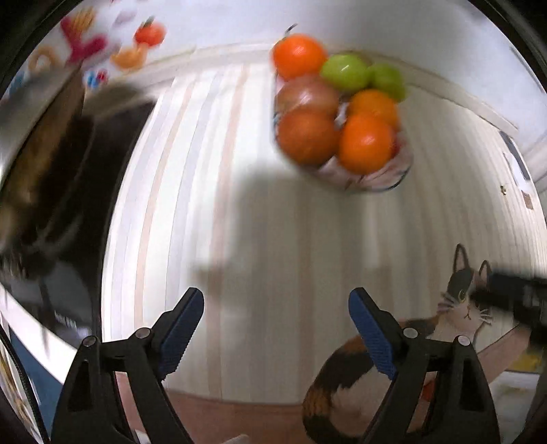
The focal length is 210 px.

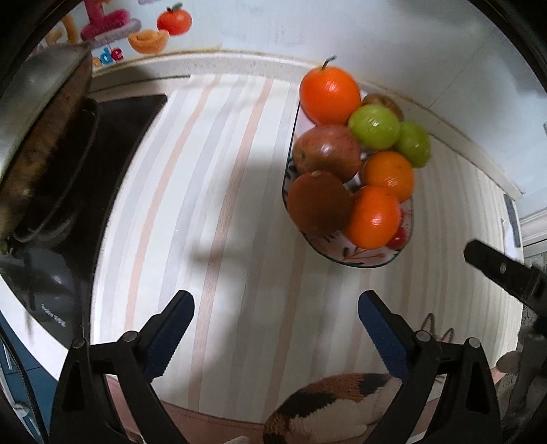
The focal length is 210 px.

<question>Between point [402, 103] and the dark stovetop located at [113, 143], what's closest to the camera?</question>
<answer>The dark stovetop located at [113, 143]</answer>
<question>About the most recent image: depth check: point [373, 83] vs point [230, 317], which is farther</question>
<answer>Point [373, 83]</answer>
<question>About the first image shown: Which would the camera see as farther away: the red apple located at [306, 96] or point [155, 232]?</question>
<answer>Point [155, 232]</answer>
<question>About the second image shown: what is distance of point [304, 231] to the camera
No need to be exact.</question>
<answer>171 mm</answer>
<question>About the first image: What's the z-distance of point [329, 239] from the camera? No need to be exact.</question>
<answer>185 mm</answer>
